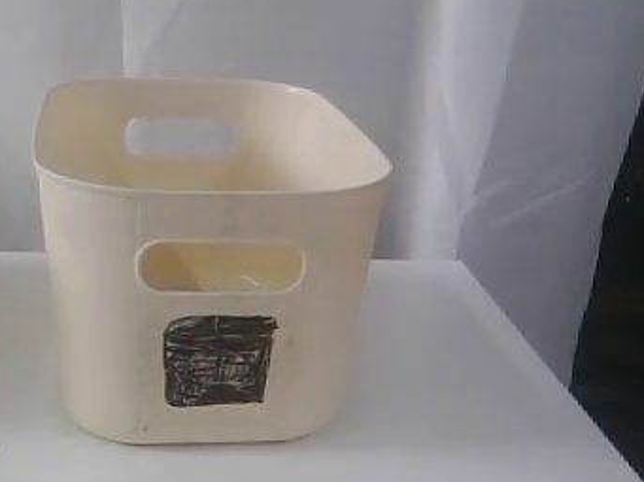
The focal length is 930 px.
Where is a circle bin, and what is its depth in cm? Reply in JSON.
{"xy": [208, 271], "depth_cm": 62.9}
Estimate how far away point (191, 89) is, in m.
0.570
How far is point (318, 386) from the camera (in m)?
0.453
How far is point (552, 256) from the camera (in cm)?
71.9
